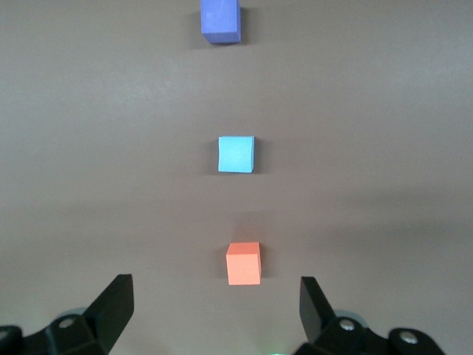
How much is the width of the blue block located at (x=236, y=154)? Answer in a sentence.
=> To grasp the blue block located at (x=236, y=154), the gripper must open about 6.4 cm.
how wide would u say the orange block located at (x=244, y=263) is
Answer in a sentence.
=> The breadth of the orange block located at (x=244, y=263) is about 6.7 cm.
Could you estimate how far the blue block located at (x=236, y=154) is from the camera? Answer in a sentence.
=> The z-distance from the camera to the blue block located at (x=236, y=154) is 51.5 cm.
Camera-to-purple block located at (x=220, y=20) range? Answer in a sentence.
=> The photo places the purple block located at (x=220, y=20) at a depth of 46.6 cm.
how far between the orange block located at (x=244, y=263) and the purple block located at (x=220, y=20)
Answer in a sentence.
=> The distance from the orange block located at (x=244, y=263) to the purple block located at (x=220, y=20) is 43.2 cm.
